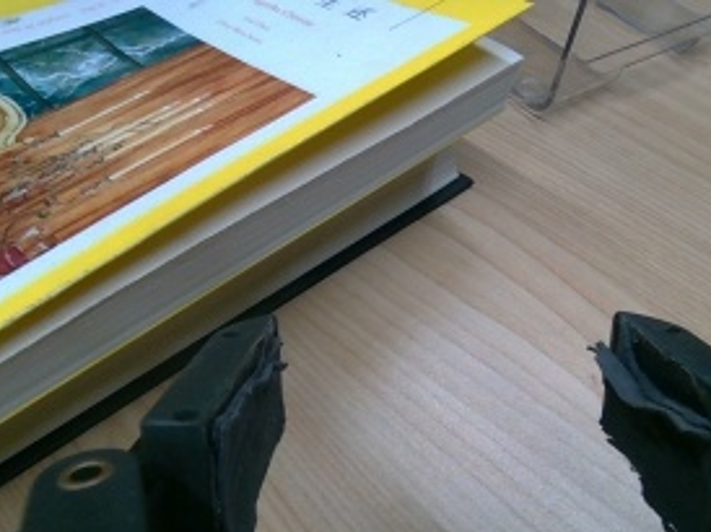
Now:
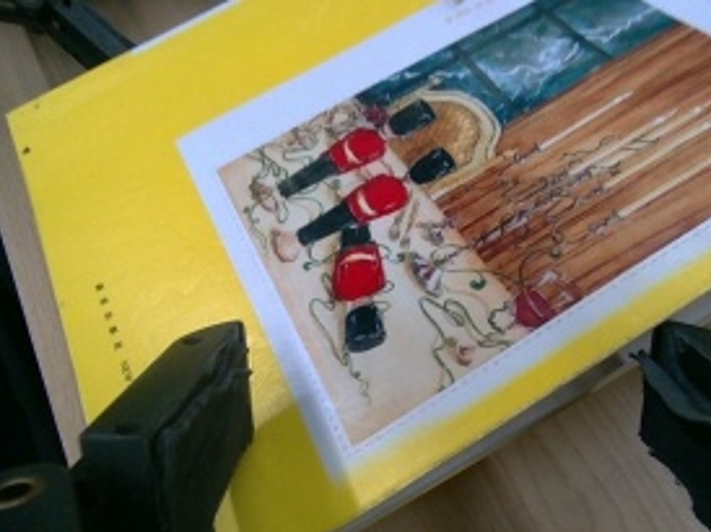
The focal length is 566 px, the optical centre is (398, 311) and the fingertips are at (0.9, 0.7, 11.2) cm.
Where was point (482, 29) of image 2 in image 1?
[27, 44]
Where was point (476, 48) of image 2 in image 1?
[17, 57]
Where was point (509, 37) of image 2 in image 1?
[54, 51]
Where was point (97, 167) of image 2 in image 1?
out of view
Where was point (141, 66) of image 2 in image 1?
out of view
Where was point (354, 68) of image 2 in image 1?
out of view
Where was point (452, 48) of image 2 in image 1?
out of view
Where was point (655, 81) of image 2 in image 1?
[171, 82]
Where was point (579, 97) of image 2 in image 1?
[106, 95]
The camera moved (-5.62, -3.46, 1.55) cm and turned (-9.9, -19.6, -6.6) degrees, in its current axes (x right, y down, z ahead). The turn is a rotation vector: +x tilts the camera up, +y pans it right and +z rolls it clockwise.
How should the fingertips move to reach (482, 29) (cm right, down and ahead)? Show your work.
Same point in image 1: (27, 44)
Lens distortion: small
Without the rotation = (27, 44) rotated by (9.9, 19.6, 6.6) degrees = (273, -68)
Parallax in x = 273 − 482 = -209 px
Pixels from centre = 273 − 398 = -125 px
Depth = (focal length × move right − pixels from centre × move ahead) ÷ parallax = (566 × (-5.62) − (-125) × 1.55) ÷ (-209) = (-3180.92 − (-193.75)) ÷ (-209) = -2987.17 ÷ (-209) = 14.3 cm
Right of the camera = (x − centre x) × depth ÷ focal length = (482 − 398) × 14.3 ÷ 566 = 2.1 cm
Down from the camera = (y − centre y) × depth ÷ focal length = (29 − 311) × 14.3 ÷ 566 = -7.1 cm
Offset = (right, down, depth) − fingertips = (2.1, -7.1, 14.3) − (0.9, 0.7, 11.2) = (1.2, -7.8, 3.1) cm
Between the fingers? no
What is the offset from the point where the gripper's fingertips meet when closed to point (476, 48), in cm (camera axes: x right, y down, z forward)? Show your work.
Same point in image 1: (17, 57)
Lens distortion: small
Without the rotation = (17, 57) rotated by (9.9, 19.6, 6.6) degrees = (265, -53)
Parallax in x = 265 − 476 = -211 px
Pixels from centre = 265 − 398 = -133 px
Depth = (focal length × move right − pixels from centre × move ahead) ÷ parallax = (566 × (-5.62) − (-133) × 1.55) ÷ (-211) = (-3180.92 − (-206.15)) ÷ (-211) = -2974.77 ÷ (-211) = 14.1 cm
Right of the camera = (x − centre x) × depth ÷ focal length = (476 − 398) × 14.1 ÷ 566 = 1.9 cm
Down from the camera = (y − centre y) × depth ÷ focal length = (48 − 311) × 14.1 ÷ 566 = -6.6 cm
Offset = (right, down, depth) − fingertips = (1.9, -6.6, 14.1) − (0.9, 0.7, 11.2) = (1.0, -7.3, 2.9) cm
Between the fingers? no
